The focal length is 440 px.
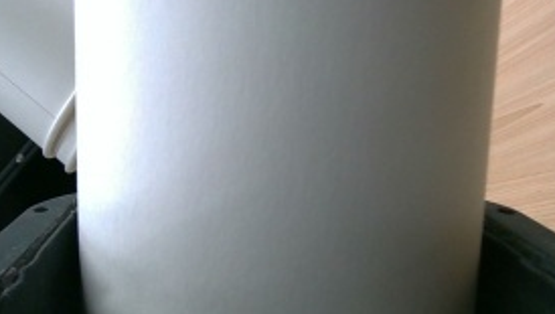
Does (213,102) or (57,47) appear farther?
(57,47)

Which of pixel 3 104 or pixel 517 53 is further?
pixel 517 53

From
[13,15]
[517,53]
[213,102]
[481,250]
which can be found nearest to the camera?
[213,102]

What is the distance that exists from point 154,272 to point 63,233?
23 mm

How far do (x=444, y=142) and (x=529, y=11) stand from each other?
398mm

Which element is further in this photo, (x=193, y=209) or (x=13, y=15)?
(x=13, y=15)

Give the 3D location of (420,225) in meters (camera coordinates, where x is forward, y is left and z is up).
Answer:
(0.068, -0.021, -0.010)

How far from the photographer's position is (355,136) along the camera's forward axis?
6.3 cm

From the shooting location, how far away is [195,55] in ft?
0.200

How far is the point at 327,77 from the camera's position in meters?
0.061

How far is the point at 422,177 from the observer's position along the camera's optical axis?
2.63 inches

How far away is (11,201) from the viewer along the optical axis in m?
1.240

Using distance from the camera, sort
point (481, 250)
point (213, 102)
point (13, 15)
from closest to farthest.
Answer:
point (213, 102), point (481, 250), point (13, 15)

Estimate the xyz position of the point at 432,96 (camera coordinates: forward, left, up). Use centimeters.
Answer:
(6.6, -2.2, 0.8)

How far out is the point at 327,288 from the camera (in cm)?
6.4

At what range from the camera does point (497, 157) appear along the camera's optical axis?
31.5 centimetres

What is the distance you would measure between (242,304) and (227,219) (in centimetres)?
1.3

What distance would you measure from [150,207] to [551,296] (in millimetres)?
62

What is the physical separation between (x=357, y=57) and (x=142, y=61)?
30 millimetres

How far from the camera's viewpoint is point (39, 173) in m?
1.304

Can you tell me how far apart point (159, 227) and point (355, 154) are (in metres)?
0.031

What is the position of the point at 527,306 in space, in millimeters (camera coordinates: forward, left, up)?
(73, -40, -24)

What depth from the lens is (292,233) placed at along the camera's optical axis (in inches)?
2.46
